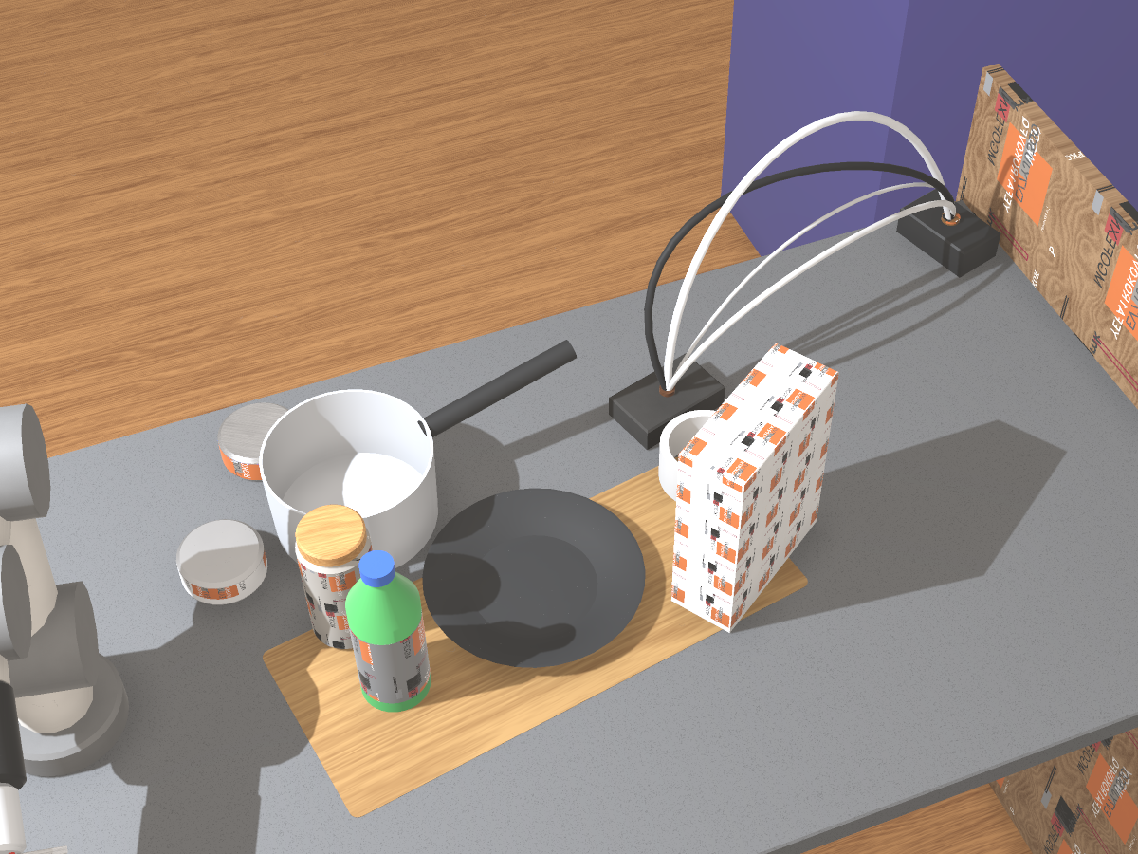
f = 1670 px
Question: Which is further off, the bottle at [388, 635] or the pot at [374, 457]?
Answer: pot

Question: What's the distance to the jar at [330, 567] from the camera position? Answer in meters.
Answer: 1.50

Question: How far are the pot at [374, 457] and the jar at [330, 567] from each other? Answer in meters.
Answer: 0.27

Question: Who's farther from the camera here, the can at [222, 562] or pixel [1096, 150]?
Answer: pixel [1096, 150]

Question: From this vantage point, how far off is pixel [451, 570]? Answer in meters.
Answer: 1.64

